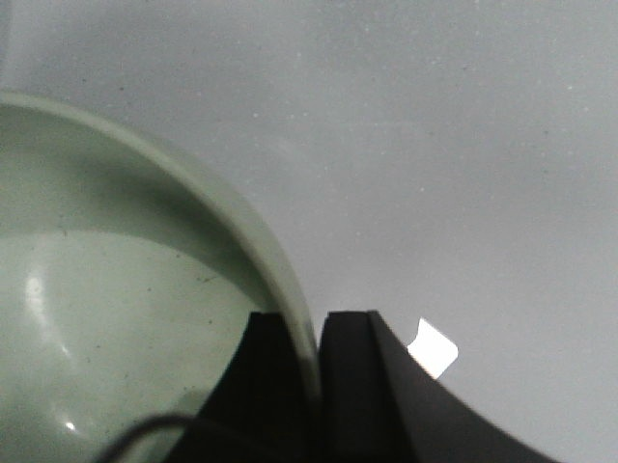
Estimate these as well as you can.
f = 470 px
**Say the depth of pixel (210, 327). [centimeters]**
15.2

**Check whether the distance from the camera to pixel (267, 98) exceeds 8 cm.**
Yes

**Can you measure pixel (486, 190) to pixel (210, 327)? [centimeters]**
9.8

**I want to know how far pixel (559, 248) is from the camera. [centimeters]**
15.2

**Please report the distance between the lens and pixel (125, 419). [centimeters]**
15.3

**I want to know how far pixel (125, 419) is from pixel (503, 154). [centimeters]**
14.7

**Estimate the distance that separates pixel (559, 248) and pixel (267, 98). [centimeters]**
10.5

